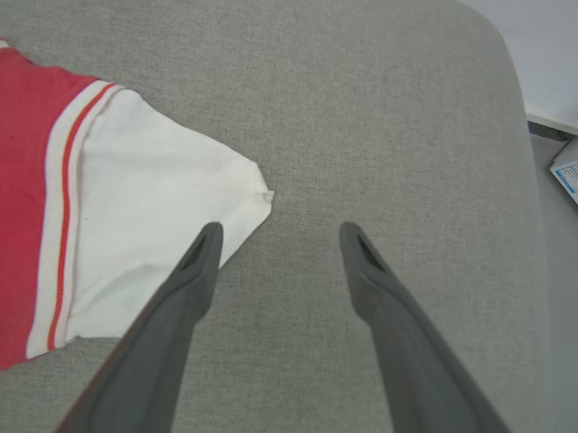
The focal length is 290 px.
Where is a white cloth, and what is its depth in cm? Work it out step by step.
Pixel: (166, 182)
Opposite edges: (82, 336), (201, 134)
Apparent size = sqrt((201 - 82)^2 + (336 - 134)^2) = 234 px
True size: about 13.5 cm
Depth = focal length * true size / apparent size = 290 * 13.5 / 234 = 16.7 cm
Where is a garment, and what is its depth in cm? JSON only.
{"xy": [59, 190], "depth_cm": 16.2}
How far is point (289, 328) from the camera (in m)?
0.183
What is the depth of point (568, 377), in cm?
60.7
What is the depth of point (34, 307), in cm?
15.2
